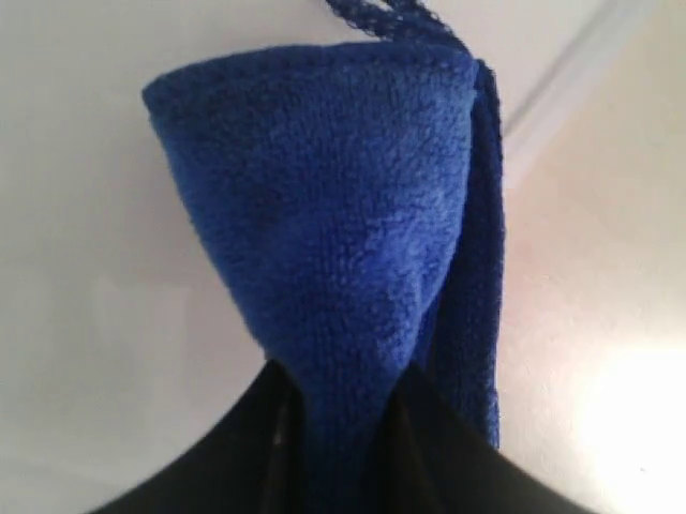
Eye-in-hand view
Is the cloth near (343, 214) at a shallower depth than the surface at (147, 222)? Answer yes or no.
yes

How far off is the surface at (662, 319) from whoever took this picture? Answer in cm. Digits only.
23.0

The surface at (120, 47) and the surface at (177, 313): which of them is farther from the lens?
surface at (177, 313)

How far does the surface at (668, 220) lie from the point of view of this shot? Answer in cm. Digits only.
20.9

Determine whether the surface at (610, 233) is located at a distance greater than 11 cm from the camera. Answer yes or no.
yes

